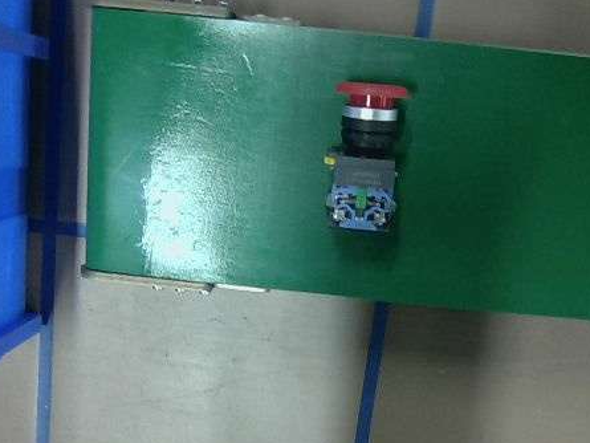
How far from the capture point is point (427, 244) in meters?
0.354

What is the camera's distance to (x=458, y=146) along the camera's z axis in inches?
13.56

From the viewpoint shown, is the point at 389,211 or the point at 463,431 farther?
the point at 463,431

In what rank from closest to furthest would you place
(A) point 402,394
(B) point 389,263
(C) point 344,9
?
(B) point 389,263, (C) point 344,9, (A) point 402,394

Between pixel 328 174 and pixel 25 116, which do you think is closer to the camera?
pixel 328 174

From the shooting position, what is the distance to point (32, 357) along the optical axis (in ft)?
1.498

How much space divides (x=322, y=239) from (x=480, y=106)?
11.5cm

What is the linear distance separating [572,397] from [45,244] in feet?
1.286

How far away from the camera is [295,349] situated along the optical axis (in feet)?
1.447

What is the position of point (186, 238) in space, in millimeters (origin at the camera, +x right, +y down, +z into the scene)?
(-64, 10, 364)

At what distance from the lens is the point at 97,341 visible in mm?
451

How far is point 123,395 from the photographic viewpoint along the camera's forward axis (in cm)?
45.6

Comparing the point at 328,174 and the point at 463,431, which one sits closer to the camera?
the point at 328,174

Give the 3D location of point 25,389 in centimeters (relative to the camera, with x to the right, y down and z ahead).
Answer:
(-20.0, 12.5, 46.1)

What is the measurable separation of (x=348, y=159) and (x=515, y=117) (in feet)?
0.317

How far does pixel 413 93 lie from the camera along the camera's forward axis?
34.1 cm

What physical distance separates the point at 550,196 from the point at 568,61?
0.074 metres

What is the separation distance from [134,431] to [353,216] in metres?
0.253

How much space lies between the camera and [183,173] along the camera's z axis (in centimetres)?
35.8

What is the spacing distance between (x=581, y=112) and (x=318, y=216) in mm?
157

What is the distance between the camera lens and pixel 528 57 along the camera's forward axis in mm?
333

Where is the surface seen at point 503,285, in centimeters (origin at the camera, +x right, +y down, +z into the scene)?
(12.2, 3.8, 35.4)

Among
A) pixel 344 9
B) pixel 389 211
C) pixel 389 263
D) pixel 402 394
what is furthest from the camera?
pixel 402 394
